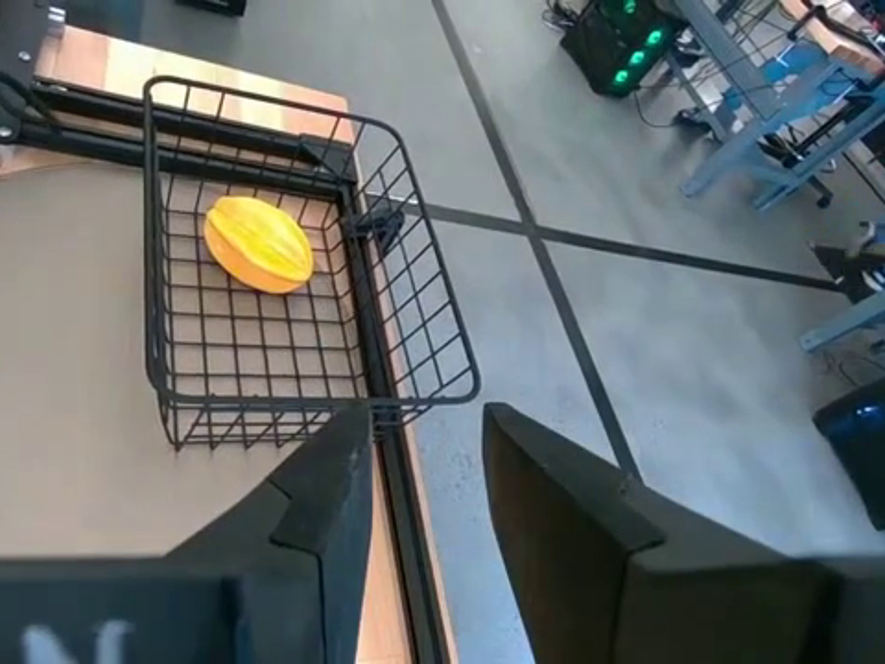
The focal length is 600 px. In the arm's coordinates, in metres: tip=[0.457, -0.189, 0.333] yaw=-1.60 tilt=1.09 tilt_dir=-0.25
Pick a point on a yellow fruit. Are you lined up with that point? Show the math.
Yellow fruit: at (259, 248)
Going straight down, the gripper lands: below the picture
Error right in the picture ≈ -0.001 m
Error up in the picture ≈ 0.321 m
Picture right, in the arm's axes = (cos(yaw), sin(yaw)) = (cos(-1.60), sin(-1.60)) = (-0.029, -1.000)
Picture up, in the arm's axes = (-sin(yaw), cos(yaw)) = (1.000, -0.029)
Move = error right × picture right + error up × picture up = -0.001 × (-0.029, -1.000) + 0.321 × (1.000, -0.029) = (0.321, -0.008) m
Target = tip + move = (0.457, -0.189) + (0.321, -0.008) = (0.778, -0.197) m
Distance to move = √(0.321² + (-0.008)²) = 0.321 m
Lined up (within 0.02 m)? 0.321 ≥ 0.02, so no
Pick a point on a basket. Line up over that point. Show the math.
Basket: at (264, 360)
Going straight down, the gripper lands: below the picture
Error right in the picture ≈ 0.026 m
Error up in the picture ≈ 0.245 m
Picture right, in the arm's axes = (cos(yaw), sin(yaw)) = (cos(-1.60), sin(-1.60)) = (-0.029, -1.000)
Picture up, in the arm's axes = (-sin(yaw), cos(yaw)) = (1.000, -0.029)
Move = error right × picture right + error up × picture up = 0.026 × (-0.029, -1.000) + 0.245 × (1.000, -0.029) = (0.244, -0.033) m
Target = tip + move = (0.457, -0.189) + (0.244, -0.033) = (0.701, -0.222) m
Distance to move = √(0.244² + (-0.033)²) = 0.246 m
Lined up to begin with (within 0.02 m)? 0.246 ≥ 0.02, so no
